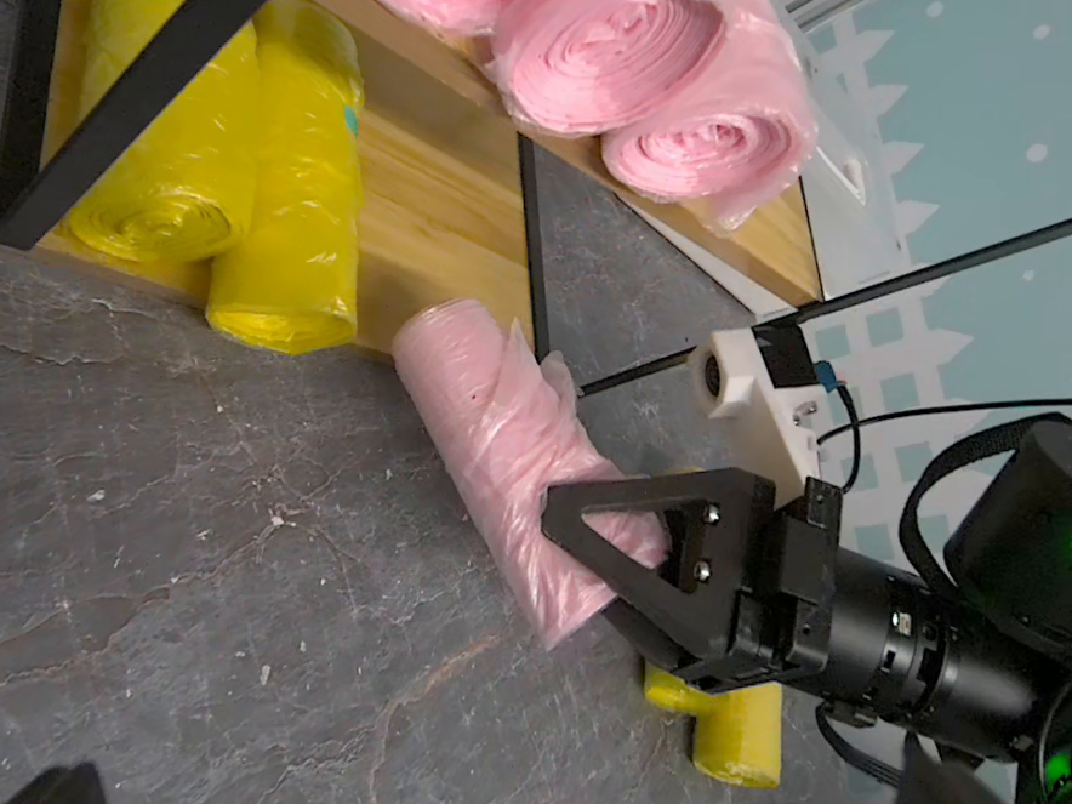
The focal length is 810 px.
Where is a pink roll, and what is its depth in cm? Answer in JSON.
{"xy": [496, 399], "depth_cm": 32.4}
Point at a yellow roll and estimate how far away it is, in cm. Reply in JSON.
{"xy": [286, 278], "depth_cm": 29.9}
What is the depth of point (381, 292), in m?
0.39
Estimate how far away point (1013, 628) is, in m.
0.29
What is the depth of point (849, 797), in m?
0.64
